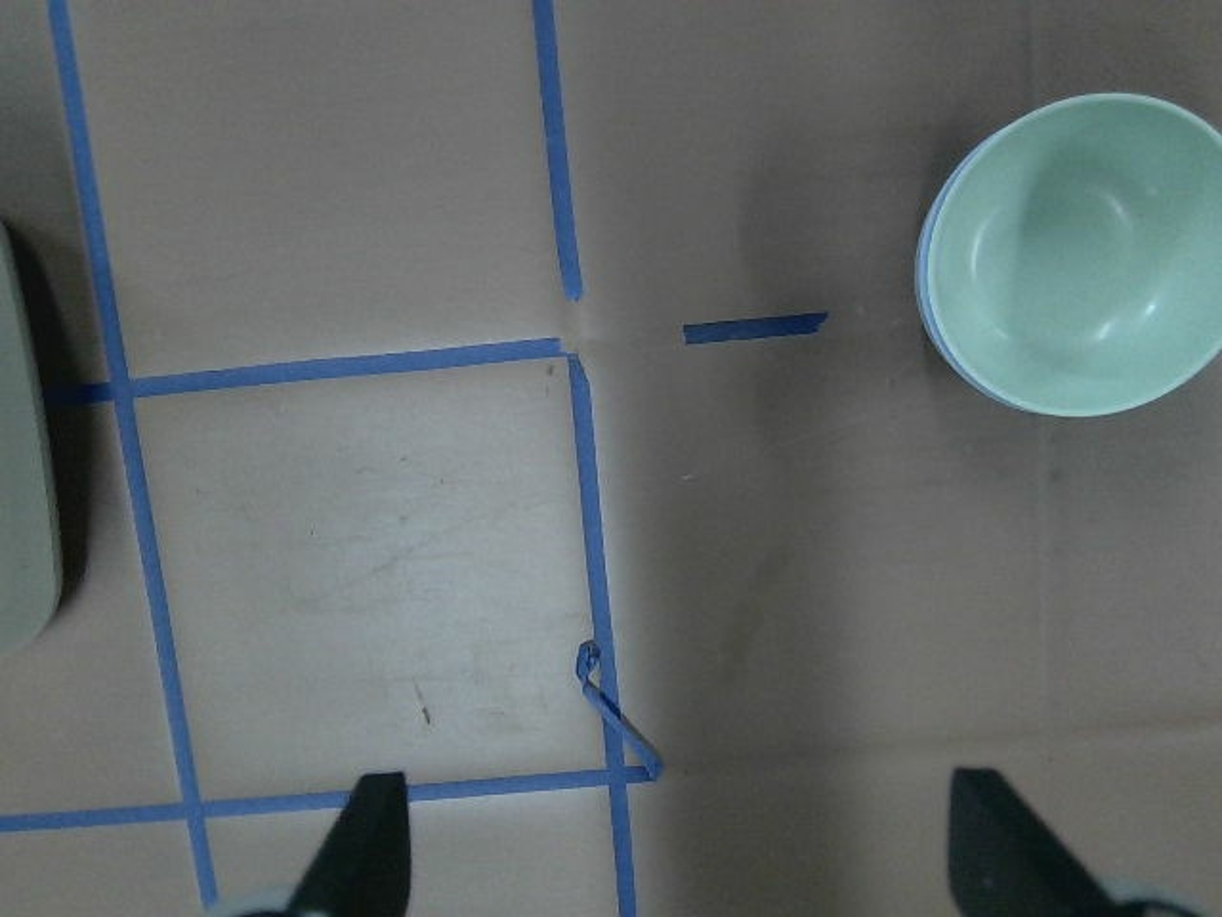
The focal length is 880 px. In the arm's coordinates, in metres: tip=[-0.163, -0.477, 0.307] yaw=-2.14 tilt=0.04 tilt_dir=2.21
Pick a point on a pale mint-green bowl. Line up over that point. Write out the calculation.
Pale mint-green bowl: pixel (1072, 249)
Spot straight below the gripper: (649, 483)
Offset right in the image ≈ 0.210 m
Offset up in the image ≈ 0.118 m
Image right, in the arm's axes = (cos(yaw), sin(yaw)) = (cos(-2.14), sin(-2.14)) = (-0.539, -0.842)
Image up, in the arm's axes = (-sin(yaw), cos(yaw)) = (0.842, -0.539)
Move = offset right × image right + offset up × image up = 0.210 × (-0.539, -0.842) + 0.118 × (0.842, -0.539) = (-0.014, -0.240) m
New position = tip + move = (-0.163, -0.477) + (-0.014, -0.240) = (-0.177, -0.717) m
Distance to move = √((-0.014)² + (-0.240)²) = 0.240 m
Lined up to begin with (within 0.02 m)? 0.240 ≥ 0.02, so no
